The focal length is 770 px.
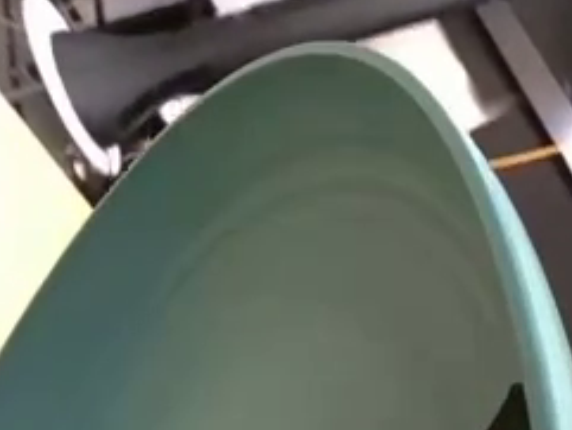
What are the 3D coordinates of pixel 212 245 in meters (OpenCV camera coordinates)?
(-0.018, 0.009, 0.216)

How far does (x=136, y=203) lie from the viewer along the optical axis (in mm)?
223

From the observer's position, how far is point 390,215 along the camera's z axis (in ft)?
0.553

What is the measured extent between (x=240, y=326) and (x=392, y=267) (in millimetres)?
54

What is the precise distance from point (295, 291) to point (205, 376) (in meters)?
0.037

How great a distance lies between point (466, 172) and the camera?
0.102m

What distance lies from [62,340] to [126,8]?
366.7 centimetres

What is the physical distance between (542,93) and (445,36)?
0.553m

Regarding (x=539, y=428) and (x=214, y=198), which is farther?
(x=214, y=198)

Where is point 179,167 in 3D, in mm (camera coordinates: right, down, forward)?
(-26, -12, 215)

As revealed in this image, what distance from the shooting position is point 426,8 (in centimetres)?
178.1

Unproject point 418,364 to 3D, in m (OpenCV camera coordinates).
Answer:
(0.027, 0.031, 0.156)

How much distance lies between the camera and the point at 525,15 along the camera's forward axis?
143.95 inches

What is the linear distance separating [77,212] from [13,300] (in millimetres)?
373

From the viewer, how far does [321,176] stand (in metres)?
0.188

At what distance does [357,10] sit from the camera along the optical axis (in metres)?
1.789

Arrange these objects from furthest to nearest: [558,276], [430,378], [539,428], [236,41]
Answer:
[558,276] → [236,41] → [430,378] → [539,428]

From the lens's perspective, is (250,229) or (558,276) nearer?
(250,229)

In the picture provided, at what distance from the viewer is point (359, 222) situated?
177 millimetres

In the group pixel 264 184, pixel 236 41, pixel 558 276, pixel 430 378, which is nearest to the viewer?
pixel 430 378

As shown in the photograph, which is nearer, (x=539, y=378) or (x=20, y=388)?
(x=539, y=378)

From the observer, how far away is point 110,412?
0.734ft

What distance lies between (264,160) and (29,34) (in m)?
1.641
